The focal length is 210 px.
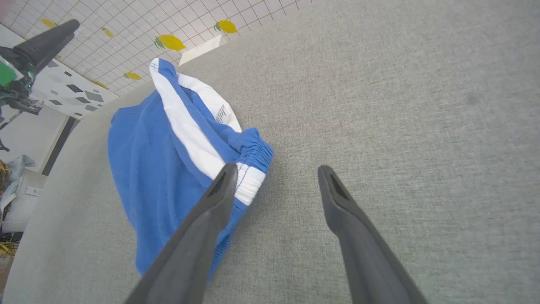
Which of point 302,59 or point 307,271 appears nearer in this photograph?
point 307,271

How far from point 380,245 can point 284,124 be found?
0.456ft

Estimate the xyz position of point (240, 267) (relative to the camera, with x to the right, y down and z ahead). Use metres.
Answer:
(-0.023, 0.089, 0.158)

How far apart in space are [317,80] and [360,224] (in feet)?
0.511

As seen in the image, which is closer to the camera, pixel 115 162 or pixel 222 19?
pixel 115 162

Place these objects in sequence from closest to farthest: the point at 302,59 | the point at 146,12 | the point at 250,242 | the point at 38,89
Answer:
the point at 250,242 < the point at 302,59 < the point at 146,12 < the point at 38,89

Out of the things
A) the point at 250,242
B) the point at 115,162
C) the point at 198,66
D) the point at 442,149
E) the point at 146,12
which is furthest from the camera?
the point at 146,12

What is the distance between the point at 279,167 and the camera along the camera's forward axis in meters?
0.174

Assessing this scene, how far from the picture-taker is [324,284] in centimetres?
13.0

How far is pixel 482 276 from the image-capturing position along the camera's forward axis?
0.326 feet

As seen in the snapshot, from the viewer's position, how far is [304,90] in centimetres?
19.8

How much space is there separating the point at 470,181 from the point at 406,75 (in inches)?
3.47

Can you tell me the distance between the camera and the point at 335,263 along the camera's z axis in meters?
0.131

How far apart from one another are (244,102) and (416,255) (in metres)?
0.196

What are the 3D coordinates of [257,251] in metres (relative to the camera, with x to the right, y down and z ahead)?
(-0.009, 0.076, 0.156)

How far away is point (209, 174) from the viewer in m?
0.152

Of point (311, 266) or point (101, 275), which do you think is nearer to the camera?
point (311, 266)

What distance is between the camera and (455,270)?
10.5cm

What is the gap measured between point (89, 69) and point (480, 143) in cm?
139.3

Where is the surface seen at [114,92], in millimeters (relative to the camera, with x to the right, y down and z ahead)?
(-869, -326, 1146)

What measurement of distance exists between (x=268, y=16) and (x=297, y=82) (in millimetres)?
673

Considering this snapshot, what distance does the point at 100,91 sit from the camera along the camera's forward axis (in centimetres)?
114.1

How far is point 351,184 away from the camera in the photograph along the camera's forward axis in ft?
0.472
